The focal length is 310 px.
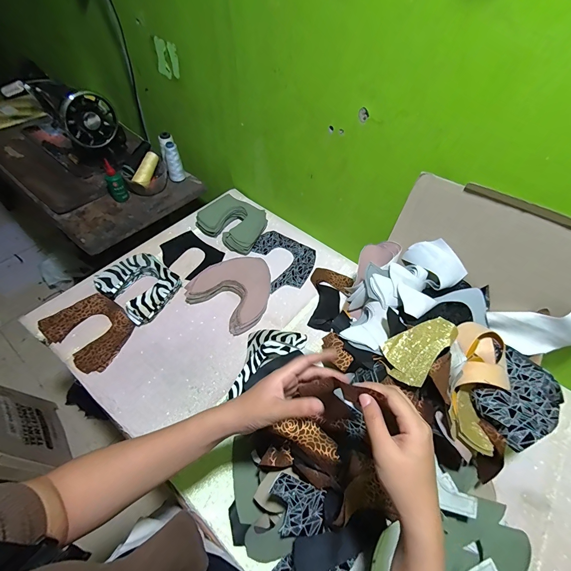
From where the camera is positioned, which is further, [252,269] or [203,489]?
[252,269]

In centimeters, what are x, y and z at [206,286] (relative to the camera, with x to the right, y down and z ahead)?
(-17.7, 0.2, 68.7)

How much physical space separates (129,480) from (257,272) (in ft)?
1.53

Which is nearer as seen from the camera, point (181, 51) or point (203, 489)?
point (203, 489)

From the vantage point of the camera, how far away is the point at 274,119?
2.248 feet

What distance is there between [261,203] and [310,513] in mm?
757

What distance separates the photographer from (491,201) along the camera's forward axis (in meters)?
0.49

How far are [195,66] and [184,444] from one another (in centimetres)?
81.3

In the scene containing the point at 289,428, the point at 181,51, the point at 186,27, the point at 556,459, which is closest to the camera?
the point at 289,428

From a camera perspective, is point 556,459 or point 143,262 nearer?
point 556,459

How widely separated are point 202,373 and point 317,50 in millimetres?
626

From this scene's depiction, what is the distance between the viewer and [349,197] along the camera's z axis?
2.207ft

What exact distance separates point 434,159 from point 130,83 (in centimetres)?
92.1

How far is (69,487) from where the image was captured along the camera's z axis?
308mm

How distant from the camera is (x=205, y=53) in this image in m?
0.68

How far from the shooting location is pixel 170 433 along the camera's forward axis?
0.34 meters

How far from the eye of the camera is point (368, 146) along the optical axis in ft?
1.88

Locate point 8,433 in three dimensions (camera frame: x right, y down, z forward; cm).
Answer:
(-77.7, 41.6, 85.7)

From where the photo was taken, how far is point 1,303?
4.708 feet

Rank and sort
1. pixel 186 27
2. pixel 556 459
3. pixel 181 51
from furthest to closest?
pixel 181 51
pixel 186 27
pixel 556 459

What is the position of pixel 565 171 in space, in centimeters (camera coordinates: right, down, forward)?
(38.0, -15.5, 41.5)

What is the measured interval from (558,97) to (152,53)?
89.1 cm

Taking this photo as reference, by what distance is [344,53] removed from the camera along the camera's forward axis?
50.9 centimetres
